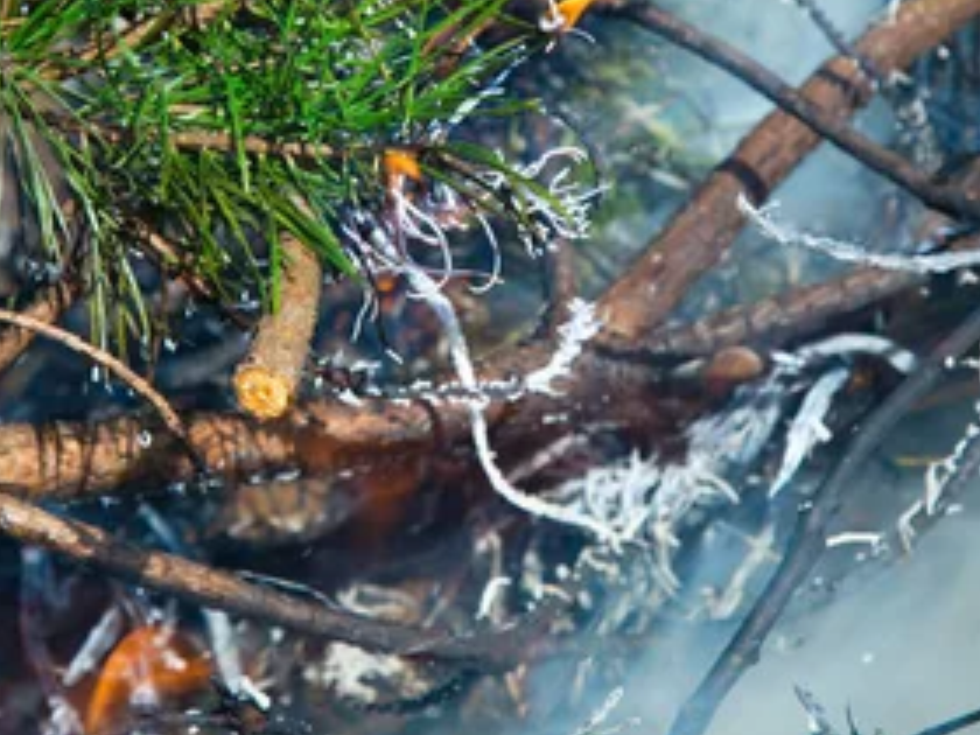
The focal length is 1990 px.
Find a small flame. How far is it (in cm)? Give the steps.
Pixel: (141, 677)
Opposite edges: (85, 722), (187, 642)
Size in pixels = √((187 - 85)² + (722 - 642)²) = 130 px
Real size ≈ 5.8 cm
Depth = focal length · real size / size in pixels = 1990 · 5.8 / 130 = 88.8 cm
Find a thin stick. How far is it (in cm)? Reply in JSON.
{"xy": [33, 526], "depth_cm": 73.1}
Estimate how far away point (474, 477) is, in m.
0.89
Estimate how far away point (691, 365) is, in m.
0.88
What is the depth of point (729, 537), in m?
0.90
